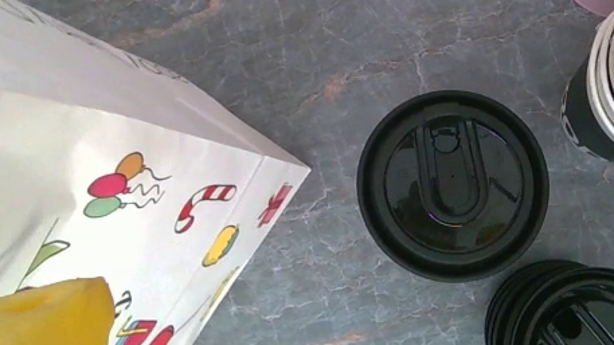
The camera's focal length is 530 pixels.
Operator: Which side of the paper gift bag at x=77, y=180 are the gripper jaws on in the image, right or left?
Robot: Right.
Operator: In this wrist-camera image, is the takeout coffee at x=453, y=183 farther from the camera than the paper gift bag at x=77, y=180 or closer to it?
Robot: Farther.
Operator: Answer left or right: which side of the hand is the takeout coffee at x=453, y=183 on in the photo?
Robot: Right.
